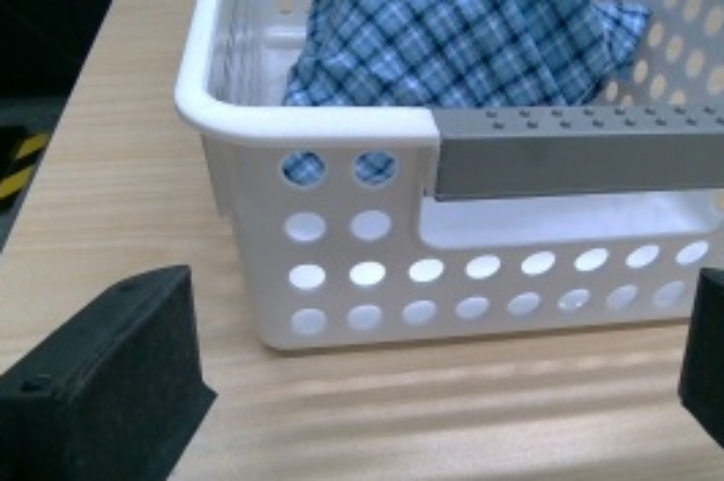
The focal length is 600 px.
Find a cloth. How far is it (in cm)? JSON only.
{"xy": [457, 23], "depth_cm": 17.7}
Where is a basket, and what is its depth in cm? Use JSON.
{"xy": [498, 220], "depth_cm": 20.8}
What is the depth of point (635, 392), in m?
0.157
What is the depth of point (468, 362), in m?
0.162
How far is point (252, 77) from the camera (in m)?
0.230
